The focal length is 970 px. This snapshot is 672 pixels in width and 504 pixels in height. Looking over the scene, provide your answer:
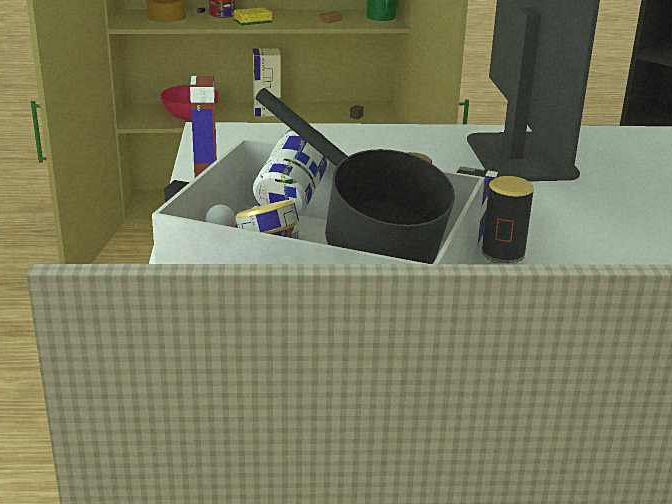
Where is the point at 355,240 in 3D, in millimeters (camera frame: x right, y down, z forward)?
(26, -15, 1298)

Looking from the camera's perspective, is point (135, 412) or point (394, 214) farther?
point (394, 214)

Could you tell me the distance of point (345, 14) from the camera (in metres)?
2.797

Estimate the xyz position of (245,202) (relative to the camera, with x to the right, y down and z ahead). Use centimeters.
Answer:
(-15.1, -8.3, 161.9)

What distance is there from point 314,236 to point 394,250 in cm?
26.5

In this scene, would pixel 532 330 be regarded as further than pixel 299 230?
No

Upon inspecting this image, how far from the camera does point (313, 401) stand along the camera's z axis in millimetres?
883

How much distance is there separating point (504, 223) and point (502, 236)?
2.2 cm

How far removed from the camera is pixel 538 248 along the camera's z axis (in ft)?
4.986

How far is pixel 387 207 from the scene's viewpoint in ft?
4.705

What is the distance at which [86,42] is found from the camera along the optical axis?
2470 mm

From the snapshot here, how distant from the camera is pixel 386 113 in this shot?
9.519 ft

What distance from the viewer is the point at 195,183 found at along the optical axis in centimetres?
142.2

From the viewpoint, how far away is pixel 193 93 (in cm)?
158.2

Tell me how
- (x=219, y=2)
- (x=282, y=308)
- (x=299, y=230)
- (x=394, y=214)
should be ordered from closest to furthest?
(x=282, y=308), (x=394, y=214), (x=299, y=230), (x=219, y=2)

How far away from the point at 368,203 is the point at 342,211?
0.491ft

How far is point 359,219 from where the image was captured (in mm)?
1273

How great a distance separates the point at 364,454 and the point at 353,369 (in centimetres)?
9.9

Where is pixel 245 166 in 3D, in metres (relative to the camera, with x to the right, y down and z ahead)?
(-0.148, -0.140, 1.588)

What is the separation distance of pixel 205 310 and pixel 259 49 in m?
2.088

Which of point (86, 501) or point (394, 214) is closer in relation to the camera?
point (86, 501)

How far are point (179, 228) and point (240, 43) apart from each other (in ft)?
5.434

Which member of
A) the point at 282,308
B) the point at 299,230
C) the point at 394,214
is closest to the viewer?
the point at 282,308
